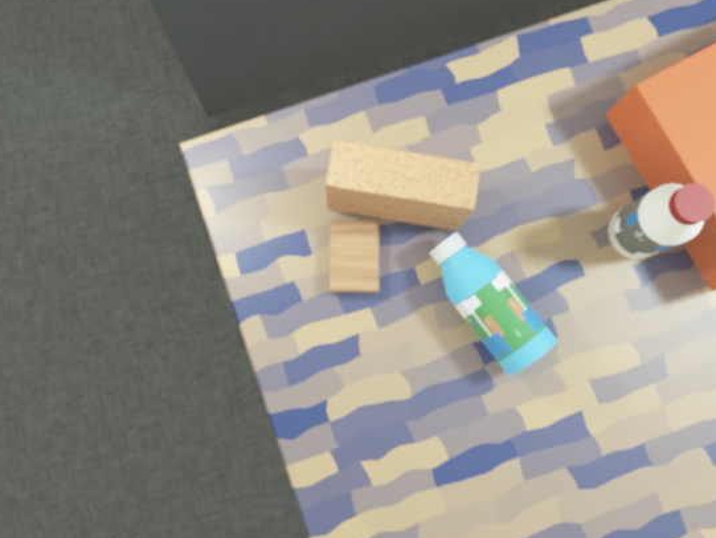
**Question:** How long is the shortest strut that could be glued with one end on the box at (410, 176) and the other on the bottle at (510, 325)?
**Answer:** approximately 0.3 inches

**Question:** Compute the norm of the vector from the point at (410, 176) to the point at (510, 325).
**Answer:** approximately 5.9 inches

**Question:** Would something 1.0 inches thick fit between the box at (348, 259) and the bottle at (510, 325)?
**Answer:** yes

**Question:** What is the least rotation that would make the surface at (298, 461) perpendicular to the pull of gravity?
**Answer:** approximately 0 deg

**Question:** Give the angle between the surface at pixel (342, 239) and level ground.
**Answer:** approximately 0 deg

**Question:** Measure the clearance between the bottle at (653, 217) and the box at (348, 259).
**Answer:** approximately 8.2 inches

